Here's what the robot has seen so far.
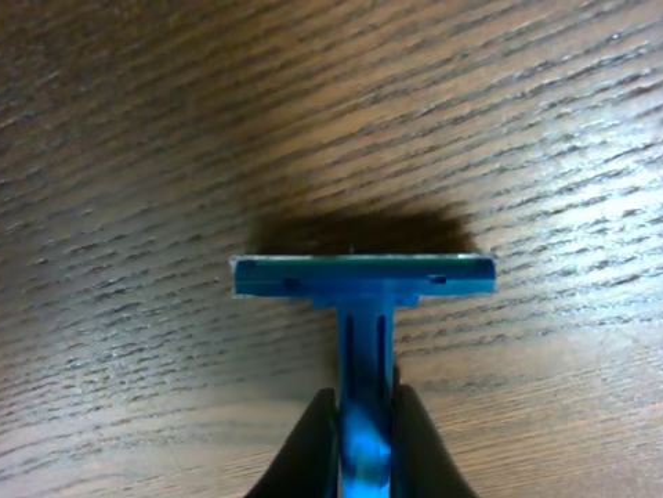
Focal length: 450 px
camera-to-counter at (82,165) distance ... 7.4 centimetres
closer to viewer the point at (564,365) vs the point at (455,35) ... the point at (455,35)
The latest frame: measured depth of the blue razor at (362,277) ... 7.0 centimetres
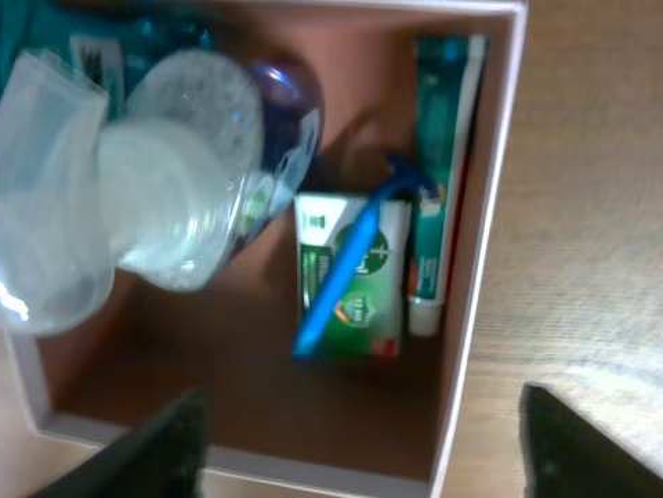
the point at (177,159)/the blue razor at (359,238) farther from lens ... the blue razor at (359,238)
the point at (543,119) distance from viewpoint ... 21.0 centimetres
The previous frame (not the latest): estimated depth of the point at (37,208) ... 7.8 centimetres
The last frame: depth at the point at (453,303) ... 20.2 centimetres
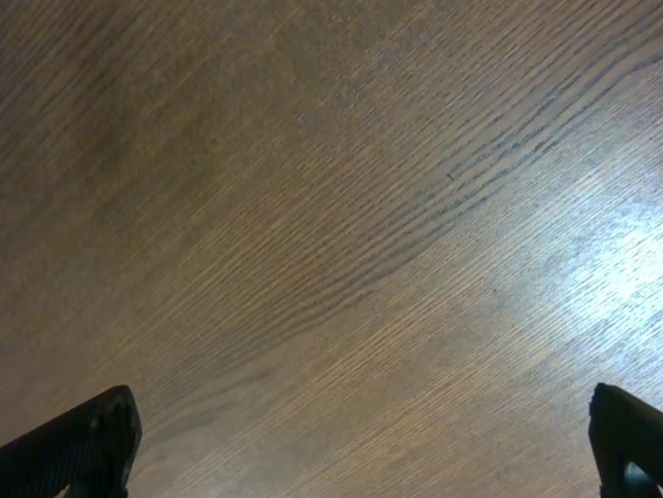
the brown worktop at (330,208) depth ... 24.3 centimetres
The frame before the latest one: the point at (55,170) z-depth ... 8.0 centimetres
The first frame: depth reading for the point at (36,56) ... 6.5 centimetres
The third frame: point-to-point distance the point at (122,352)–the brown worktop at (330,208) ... 15.2 centimetres
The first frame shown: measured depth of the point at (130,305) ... 8.9 centimetres
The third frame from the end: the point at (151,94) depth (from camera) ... 6.7 centimetres
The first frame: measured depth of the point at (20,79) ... 6.7 centimetres
